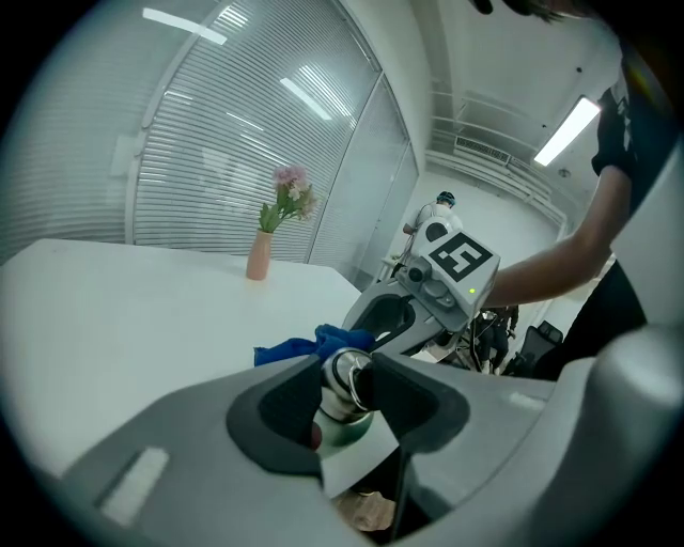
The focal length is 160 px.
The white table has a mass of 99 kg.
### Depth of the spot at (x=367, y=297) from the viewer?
It's 19.4 cm away.

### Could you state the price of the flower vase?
The price of the vase cannot be determined from the photograph.

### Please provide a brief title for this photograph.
Gripper View of a White Table

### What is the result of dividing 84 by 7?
Twelve

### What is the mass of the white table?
The mass of the white table is 99 kg.

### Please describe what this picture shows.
A fisheye view shows grey gripper jaws around a shiny metallic object beside a white table with a blue cloth and a vase of flowers, while people and a second gripper device appear on the right.

